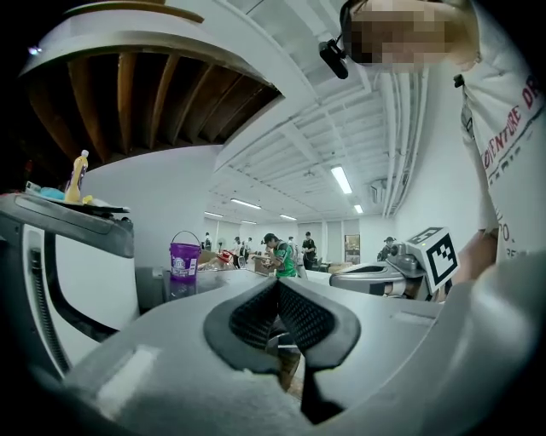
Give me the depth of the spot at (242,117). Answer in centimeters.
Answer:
Somewhere near 137.7 cm.
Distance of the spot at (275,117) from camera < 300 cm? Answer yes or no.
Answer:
yes
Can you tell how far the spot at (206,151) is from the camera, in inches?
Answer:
Roughly 63.6 in from the viewpoint.
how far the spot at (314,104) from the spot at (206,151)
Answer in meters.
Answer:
1.516 m
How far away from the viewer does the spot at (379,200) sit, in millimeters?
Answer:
About 3031 mm from the camera.
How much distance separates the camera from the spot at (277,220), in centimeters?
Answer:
Its depth is about 529.7 cm.
